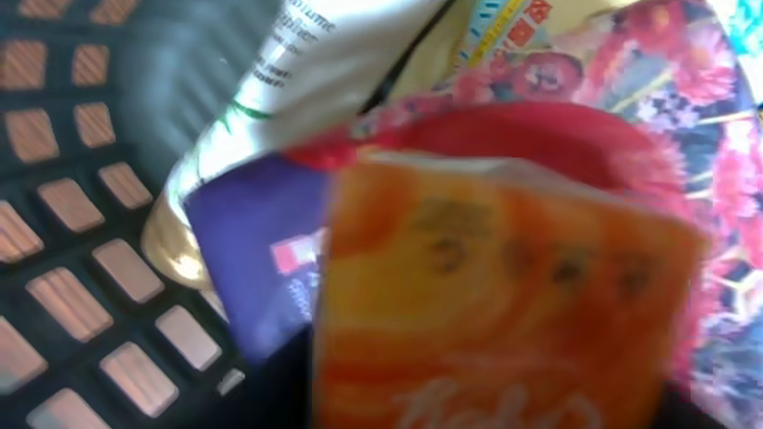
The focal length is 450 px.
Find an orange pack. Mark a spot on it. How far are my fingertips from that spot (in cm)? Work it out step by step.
Where the fingertips would meet: pixel (443, 346), depth ≈ 9.5 cm
Orange pack: pixel (508, 277), depth ≈ 6.1 cm
Forward = object depth − fingertip depth = 6.1 − 9.5 = -3.4 cm
Right of the fingertips ≈ 0.9 cm
Down from the fingertips ≈ -2.1 cm
Distance = √(forward² + right² + down²) = √((-3.4)² + 0.9² + (-2.1)²) = 4.1 cm
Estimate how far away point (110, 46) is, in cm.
18.0
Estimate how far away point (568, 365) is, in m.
0.06
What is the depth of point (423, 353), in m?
0.06
